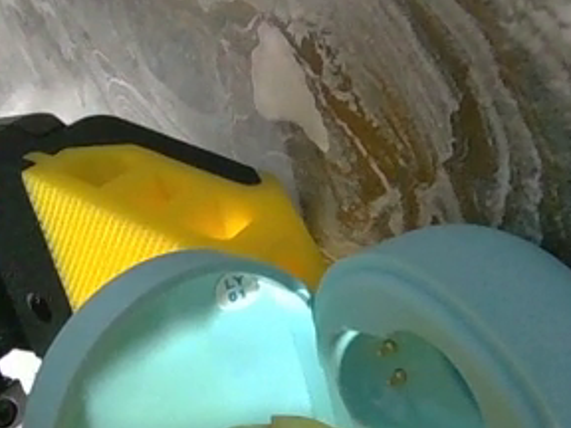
**Question:** I want to know how far the surface at 417,314 is from the camera. I need it in cm.
**Answer:** 7.6 centimeters.

**Question:** How far off is the surface at 278,109 from the open pale-teal oval charging case near 498,375? I need it in cm.
**Answer:** 6.4 centimeters.

**Question:** Which is at less depth: the open pale-teal oval charging case near 498,375 or the surface at 227,173?
**Answer:** The open pale-teal oval charging case near 498,375.

**Question:** Estimate depth: the surface at 179,115. I need it in cm.
**Answer:** 16.6 centimeters.

**Question:** how far past the surface at 447,12 is the surface at 278,109, depth-wise
I need it in cm.
**Answer:** 4.2 centimeters.

